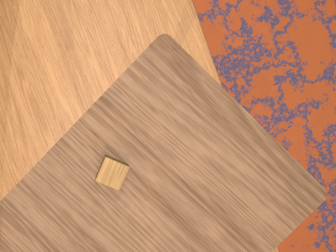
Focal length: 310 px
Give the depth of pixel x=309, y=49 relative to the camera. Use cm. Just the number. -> 153.9
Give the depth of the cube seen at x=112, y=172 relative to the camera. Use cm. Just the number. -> 45.2
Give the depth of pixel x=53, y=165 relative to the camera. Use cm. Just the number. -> 47.2
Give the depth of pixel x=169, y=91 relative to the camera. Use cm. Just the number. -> 50.8
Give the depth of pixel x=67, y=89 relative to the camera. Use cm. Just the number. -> 47.7
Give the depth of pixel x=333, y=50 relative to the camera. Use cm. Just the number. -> 155.9
